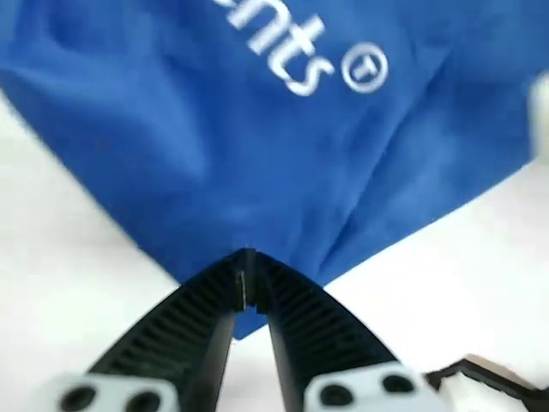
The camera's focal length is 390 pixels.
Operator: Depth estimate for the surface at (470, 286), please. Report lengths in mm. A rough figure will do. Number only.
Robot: 160
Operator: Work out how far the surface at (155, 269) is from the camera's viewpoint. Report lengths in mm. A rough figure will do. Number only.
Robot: 150
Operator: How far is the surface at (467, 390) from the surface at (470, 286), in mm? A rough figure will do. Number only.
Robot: 53
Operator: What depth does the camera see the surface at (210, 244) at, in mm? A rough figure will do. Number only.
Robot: 149
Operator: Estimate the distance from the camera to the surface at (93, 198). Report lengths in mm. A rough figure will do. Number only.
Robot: 136
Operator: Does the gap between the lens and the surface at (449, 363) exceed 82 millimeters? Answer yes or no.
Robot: yes
